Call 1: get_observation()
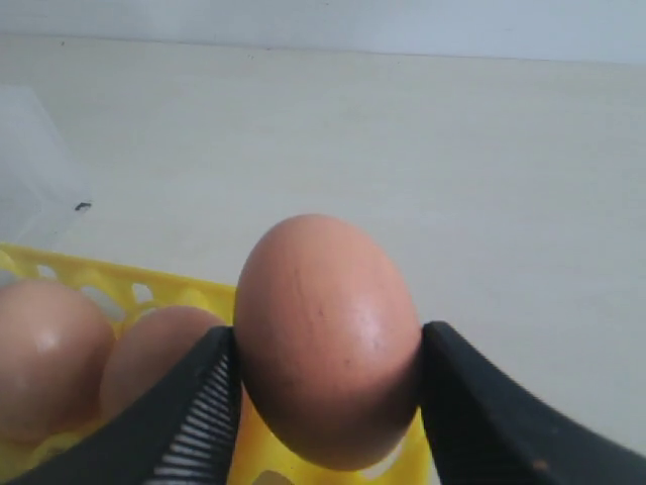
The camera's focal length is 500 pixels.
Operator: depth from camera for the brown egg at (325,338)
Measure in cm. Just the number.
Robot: 9.6
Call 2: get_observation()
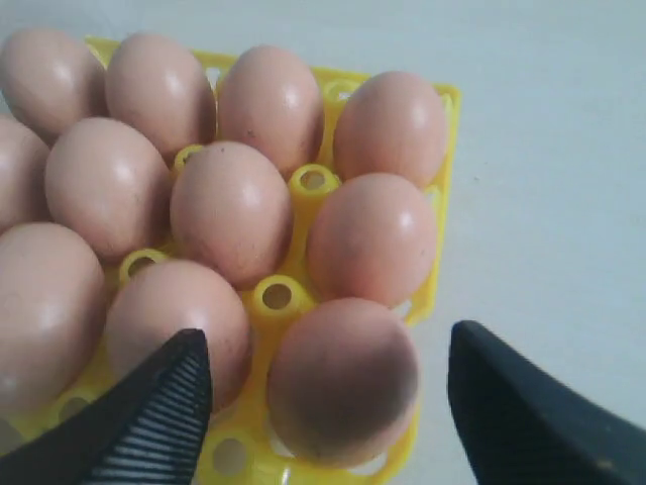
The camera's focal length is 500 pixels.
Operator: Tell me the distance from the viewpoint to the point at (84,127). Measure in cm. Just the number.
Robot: 16.5
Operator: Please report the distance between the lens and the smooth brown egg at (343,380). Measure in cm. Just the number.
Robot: 12.4
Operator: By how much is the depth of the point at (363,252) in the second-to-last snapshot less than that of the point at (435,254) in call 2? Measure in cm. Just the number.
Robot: 4.9
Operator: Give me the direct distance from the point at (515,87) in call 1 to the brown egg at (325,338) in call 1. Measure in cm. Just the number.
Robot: 29.3
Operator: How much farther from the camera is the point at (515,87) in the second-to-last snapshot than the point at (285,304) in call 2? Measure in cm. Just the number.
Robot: 17.5
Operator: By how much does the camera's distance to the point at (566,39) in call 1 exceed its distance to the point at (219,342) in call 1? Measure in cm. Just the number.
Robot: 23.5
